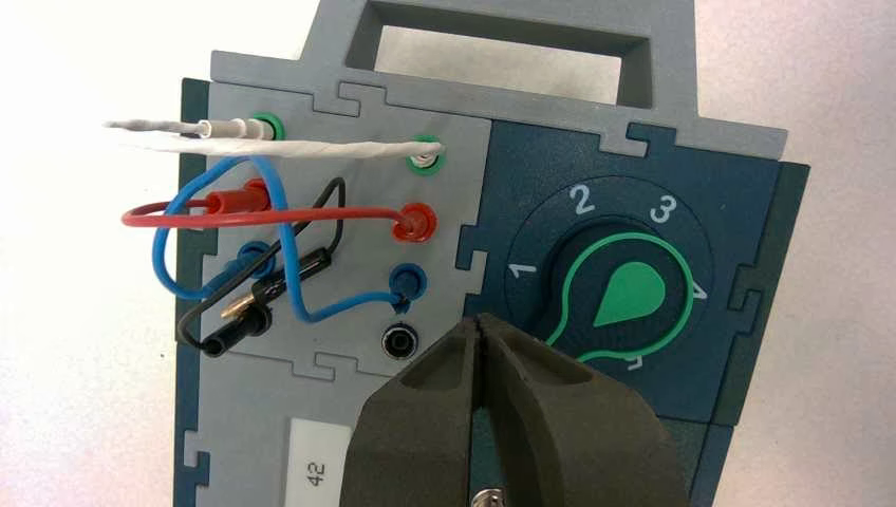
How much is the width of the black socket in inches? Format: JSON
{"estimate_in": 0.5}
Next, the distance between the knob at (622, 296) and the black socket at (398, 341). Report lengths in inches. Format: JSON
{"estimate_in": 3.2}
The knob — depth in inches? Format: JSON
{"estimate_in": 5.7}
